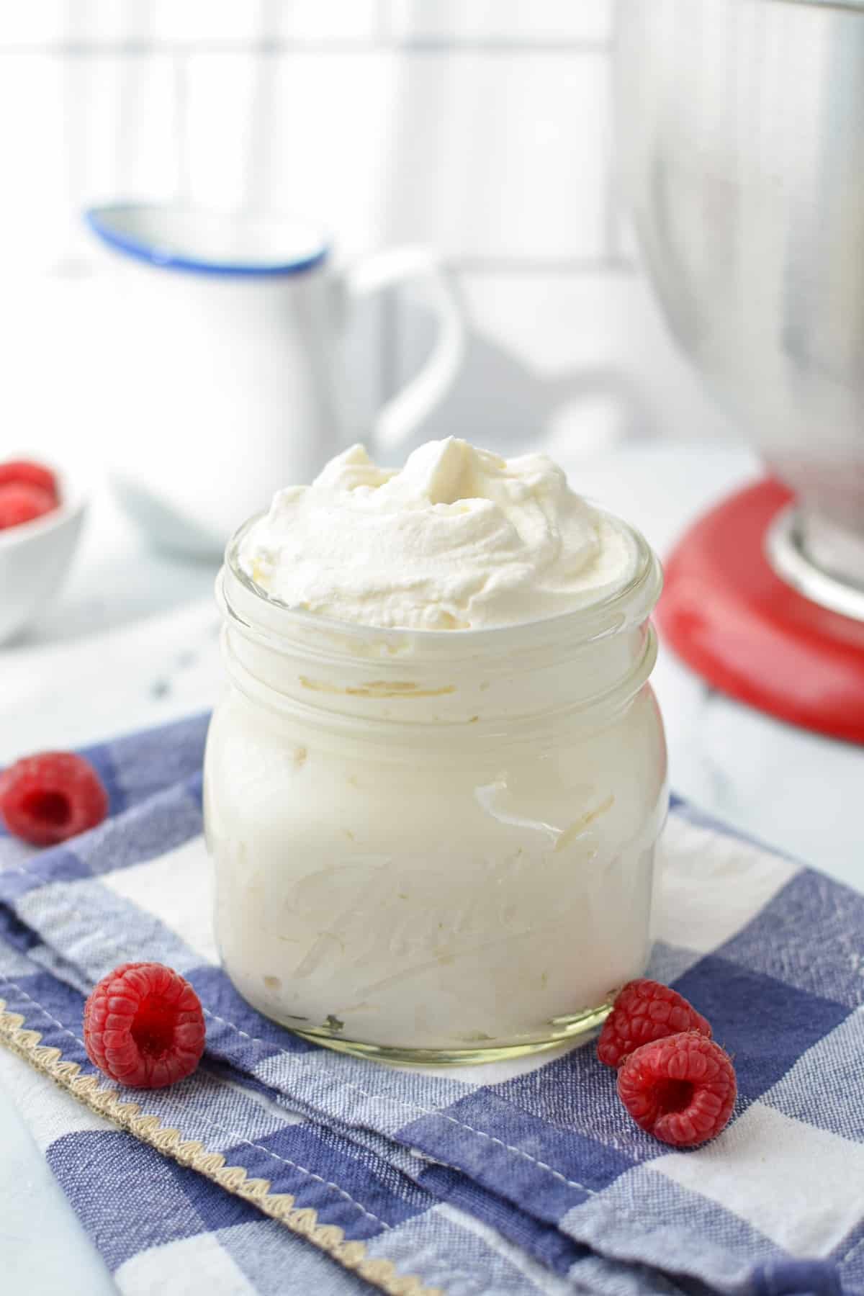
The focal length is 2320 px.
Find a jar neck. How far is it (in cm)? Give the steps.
Pixel: (442, 667)
Endpoints: (228, 667), (651, 667)
Size in pixels = 651 - 228 = 423 px
Actual size ≈ 7.1 cm
Distance = focal length * actual size / size in pixels = 2320 * 7.1 / 423 = 38.9 cm
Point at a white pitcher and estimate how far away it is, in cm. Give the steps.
Pixel: (241, 362)
Endpoints: (114, 481), (425, 248)
Size in pixels = sqrt((425 - 114)^2 + (481 - 248)^2) = 389 px
Actual size ≈ 10.5 cm
Distance = focal length * actual size / size in pixels = 2320 * 10.5 / 389 = 62.6 cm
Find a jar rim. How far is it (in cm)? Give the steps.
Pixel: (450, 641)
Endpoints: (225, 609), (656, 602)
Size in pixels = sqrt((656 - 225)^2 + (609 - 602)^2) = 431 px
Actual size ≈ 7.3 cm
Distance = focal length * actual size / size in pixels = 2320 * 7.3 / 431 = 39.3 cm
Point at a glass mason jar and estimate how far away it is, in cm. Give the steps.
Pixel: (434, 823)
Endpoints: (217, 924), (659, 718)
Size in pixels = sqrt((659 - 217)^2 + (924 - 718)^2) = 488 px
Actual size ≈ 8.4 cm
Distance = focal length * actual size / size in pixels = 2320 * 8.4 / 488 = 39.9 cm
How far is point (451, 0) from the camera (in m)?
0.69
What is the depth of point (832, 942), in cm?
44.3
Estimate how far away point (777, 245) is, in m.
0.50
